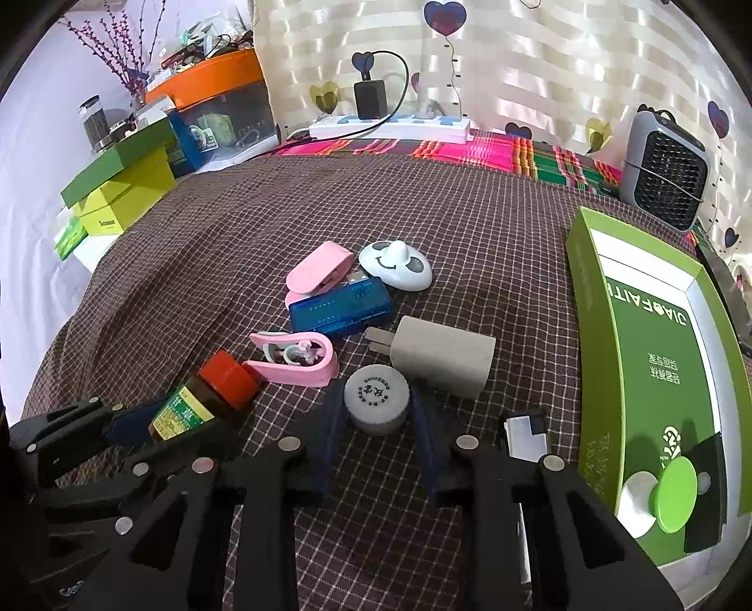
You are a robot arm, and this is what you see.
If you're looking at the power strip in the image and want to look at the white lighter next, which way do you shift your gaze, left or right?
right
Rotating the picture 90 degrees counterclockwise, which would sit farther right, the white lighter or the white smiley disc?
the white lighter
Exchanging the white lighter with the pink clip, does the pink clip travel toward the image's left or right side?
right
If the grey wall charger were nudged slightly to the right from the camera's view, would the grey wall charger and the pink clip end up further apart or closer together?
further apart
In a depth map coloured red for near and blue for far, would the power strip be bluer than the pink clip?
yes
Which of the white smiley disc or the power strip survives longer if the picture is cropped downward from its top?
the white smiley disc
